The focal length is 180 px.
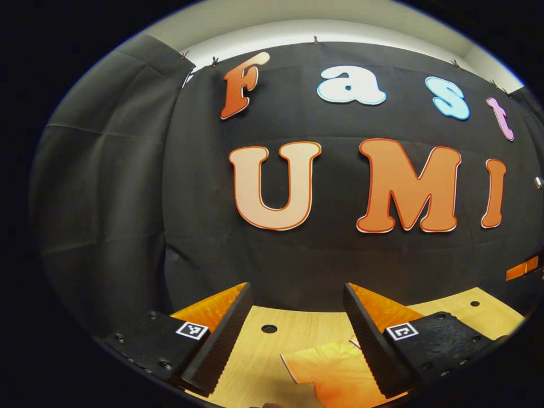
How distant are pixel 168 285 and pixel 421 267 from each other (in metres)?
1.01

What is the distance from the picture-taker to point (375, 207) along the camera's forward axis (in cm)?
47.6

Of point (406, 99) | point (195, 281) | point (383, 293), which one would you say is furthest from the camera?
point (195, 281)

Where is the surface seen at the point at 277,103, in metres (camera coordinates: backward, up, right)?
(-0.581, 0.426, 0.005)

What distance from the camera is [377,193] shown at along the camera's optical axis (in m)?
0.47

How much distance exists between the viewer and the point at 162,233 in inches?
25.22

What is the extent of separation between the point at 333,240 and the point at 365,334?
0.50 m

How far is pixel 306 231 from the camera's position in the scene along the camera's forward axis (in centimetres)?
58.0

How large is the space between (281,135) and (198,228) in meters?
0.51

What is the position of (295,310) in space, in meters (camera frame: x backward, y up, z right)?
(-0.638, -0.508, 0.082)

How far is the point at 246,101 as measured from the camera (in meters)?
0.63

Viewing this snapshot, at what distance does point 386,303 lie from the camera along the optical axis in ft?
0.28

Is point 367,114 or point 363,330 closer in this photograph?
point 363,330

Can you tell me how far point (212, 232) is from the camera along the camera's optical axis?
68.5 centimetres

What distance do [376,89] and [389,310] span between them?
2.287 ft

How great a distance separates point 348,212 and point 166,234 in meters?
0.70

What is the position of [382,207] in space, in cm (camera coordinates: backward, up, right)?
(-46.7, -0.9, 32.6)

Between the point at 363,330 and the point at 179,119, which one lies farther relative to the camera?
the point at 179,119

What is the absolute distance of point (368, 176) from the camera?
481 mm

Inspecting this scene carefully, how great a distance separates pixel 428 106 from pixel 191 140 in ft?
3.06

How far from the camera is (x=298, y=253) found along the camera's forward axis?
0.60 meters

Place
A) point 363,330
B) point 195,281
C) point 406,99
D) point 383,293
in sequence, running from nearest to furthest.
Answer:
point 363,330, point 406,99, point 383,293, point 195,281
